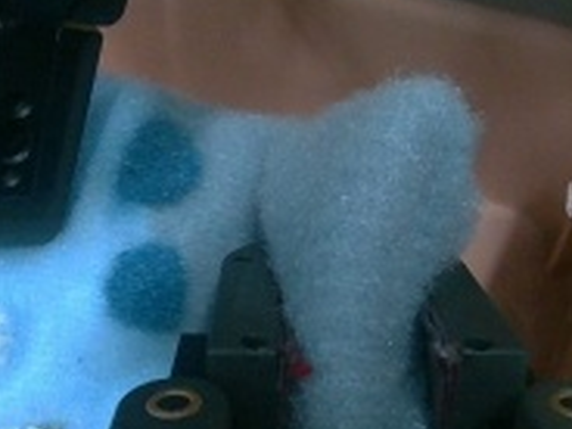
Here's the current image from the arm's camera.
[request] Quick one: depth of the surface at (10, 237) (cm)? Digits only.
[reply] 10.5
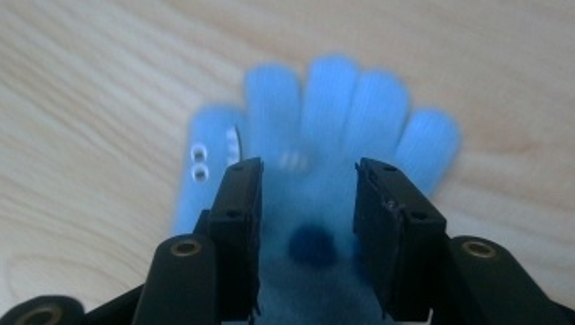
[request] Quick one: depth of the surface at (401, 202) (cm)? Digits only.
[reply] 7.3
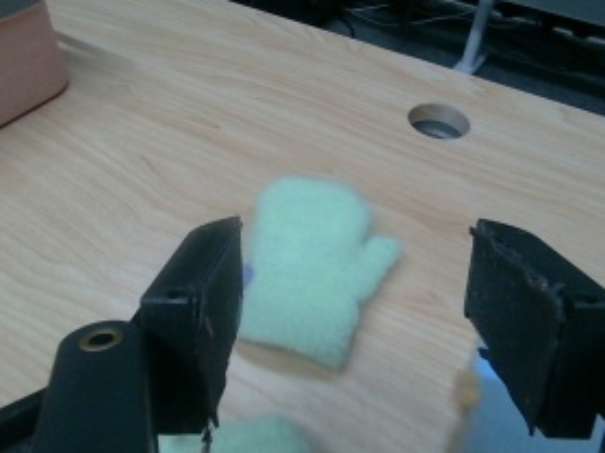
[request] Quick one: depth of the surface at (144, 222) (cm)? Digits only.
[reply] 29.6
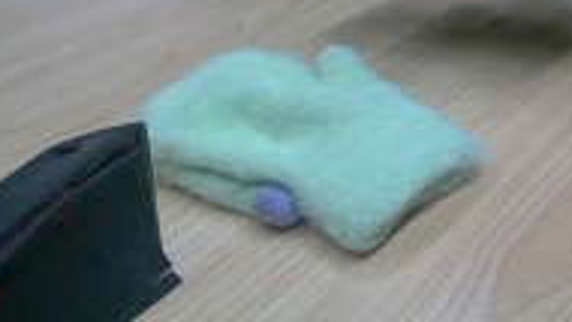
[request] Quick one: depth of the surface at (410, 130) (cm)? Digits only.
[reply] 21.2
